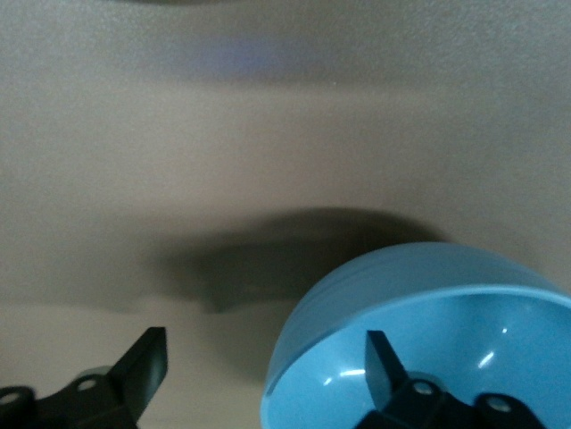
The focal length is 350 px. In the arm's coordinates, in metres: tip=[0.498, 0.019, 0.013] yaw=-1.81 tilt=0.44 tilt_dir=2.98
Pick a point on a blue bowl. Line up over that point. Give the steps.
Blue bowl: at (470, 319)
Going straight down, the gripper lands at: (266, 349)
Error right in the image ≈ 0.102 m
Error up in the image ≈ 0.004 m
Image right, in the arm's axes = (cos(yaw), sin(yaw)) = (cos(-1.81), sin(-1.81)) = (-0.237, -0.972)
Image up, in the arm's axes = (-sin(yaw), cos(yaw)) = (0.972, -0.237)
Move = error right × image right + error up × image up = 0.102 × (-0.237, -0.972) + 0.004 × (0.972, -0.237) = (-0.020, -0.100) m
New position = tip + move = (0.498, 0.019) + (-0.020, -0.100) = (0.478, -0.081) m
Length of the move = √((-0.020)² + (-0.100)²) = 0.102 m
Lined up before the move (within 0.02 m)? 0.102 ≥ 0.02, so no
